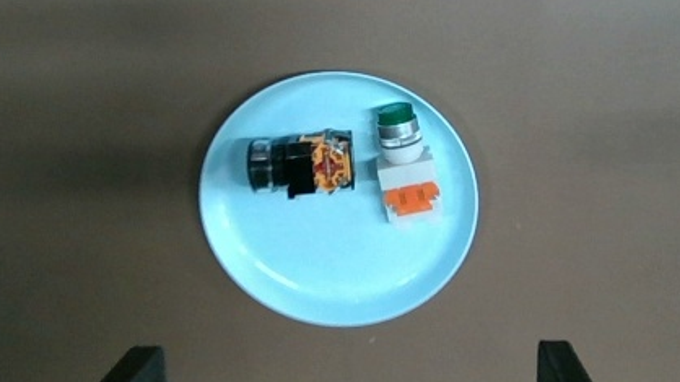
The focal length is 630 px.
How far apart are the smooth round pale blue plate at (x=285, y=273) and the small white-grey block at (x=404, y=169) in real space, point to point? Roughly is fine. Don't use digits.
Five inches
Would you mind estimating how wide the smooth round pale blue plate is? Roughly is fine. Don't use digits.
Seven inches
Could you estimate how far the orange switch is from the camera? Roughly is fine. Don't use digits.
Fifteen inches
